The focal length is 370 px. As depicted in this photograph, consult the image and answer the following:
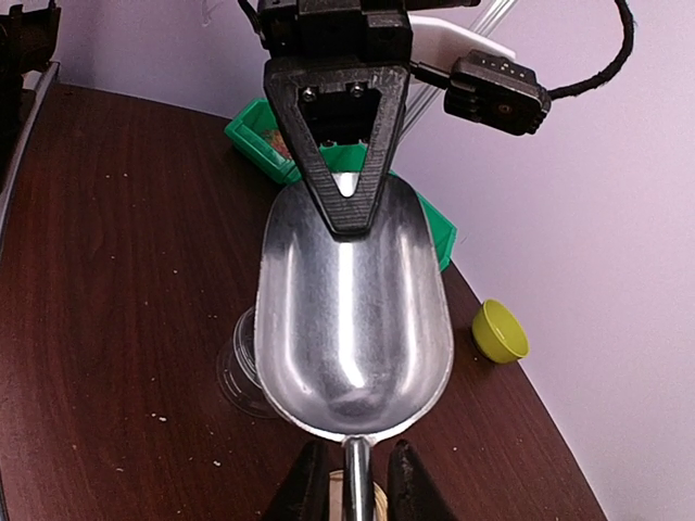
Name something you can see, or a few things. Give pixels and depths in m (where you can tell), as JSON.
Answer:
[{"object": "candies", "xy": [285, 139]}, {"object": "green bin", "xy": [244, 136], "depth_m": 0.486}, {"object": "scoop", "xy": [352, 315], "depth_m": 0.134}]

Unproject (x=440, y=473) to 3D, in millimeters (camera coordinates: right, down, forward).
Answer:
(91, 225, 332)

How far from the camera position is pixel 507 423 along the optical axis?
45.6cm

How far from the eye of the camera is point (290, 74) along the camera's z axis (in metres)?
0.15

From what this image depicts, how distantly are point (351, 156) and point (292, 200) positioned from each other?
476mm

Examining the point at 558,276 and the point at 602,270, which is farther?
the point at 558,276

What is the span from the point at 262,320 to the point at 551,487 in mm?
534

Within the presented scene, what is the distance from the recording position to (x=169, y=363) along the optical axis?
256 mm

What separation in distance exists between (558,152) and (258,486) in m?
0.68

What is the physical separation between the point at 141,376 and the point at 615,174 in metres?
0.70

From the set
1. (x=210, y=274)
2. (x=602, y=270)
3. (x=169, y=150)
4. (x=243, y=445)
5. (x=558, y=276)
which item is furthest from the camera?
(x=558, y=276)

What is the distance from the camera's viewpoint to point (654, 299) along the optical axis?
45.2cm

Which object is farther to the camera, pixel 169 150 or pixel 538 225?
pixel 538 225

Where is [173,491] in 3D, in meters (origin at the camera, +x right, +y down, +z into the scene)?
(-0.120, 0.156, 0.192)

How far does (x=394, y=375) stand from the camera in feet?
0.39

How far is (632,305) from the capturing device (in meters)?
0.48

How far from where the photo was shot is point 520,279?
0.64 m

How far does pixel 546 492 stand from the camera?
0.40m
